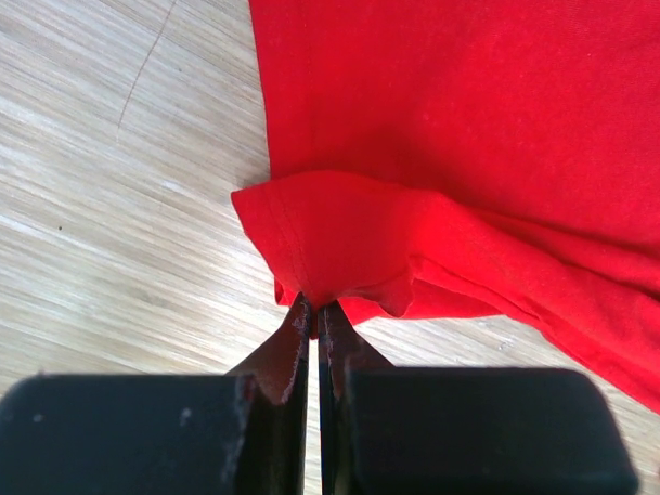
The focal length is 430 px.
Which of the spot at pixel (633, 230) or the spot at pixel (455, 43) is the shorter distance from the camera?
The spot at pixel (455, 43).
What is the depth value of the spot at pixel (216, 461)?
3.0 centimeters.
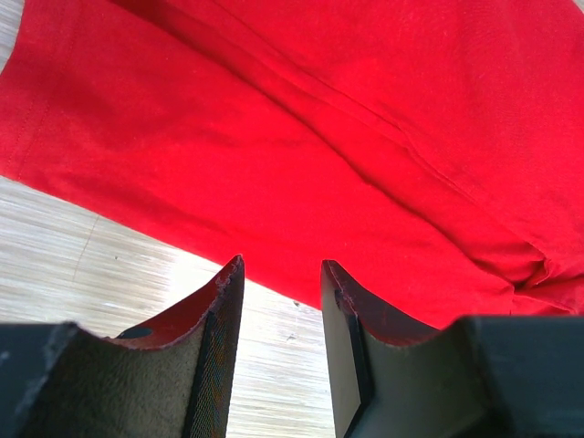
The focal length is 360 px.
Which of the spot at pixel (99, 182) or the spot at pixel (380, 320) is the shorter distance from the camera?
The spot at pixel (380, 320).
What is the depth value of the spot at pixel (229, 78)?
18.5 centimeters.
